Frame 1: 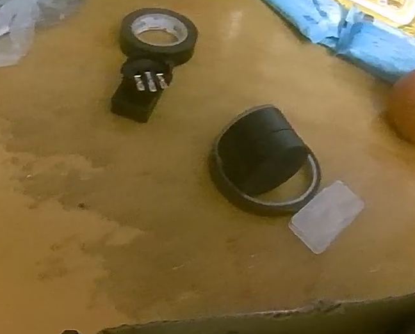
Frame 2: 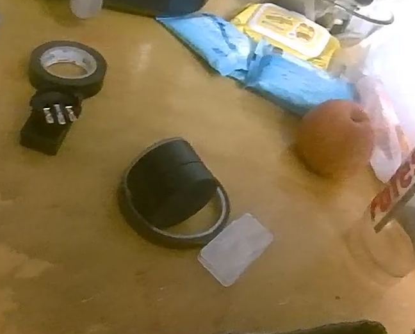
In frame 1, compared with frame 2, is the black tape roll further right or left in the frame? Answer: Right
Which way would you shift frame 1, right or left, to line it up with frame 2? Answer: Left
